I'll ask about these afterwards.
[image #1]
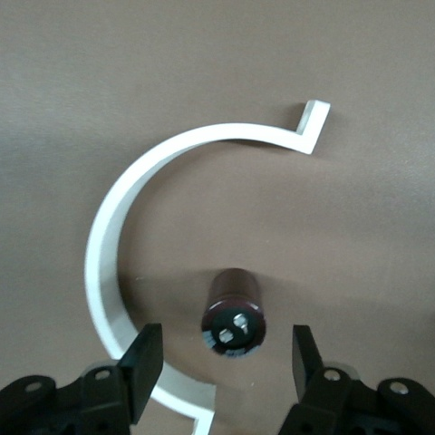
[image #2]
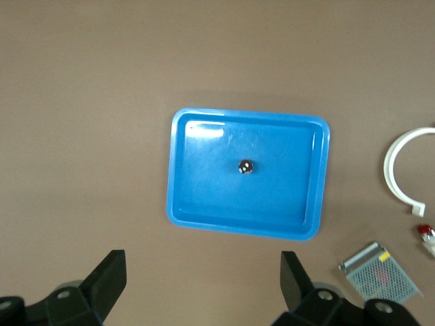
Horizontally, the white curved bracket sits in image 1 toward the left.
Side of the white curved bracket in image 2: right.
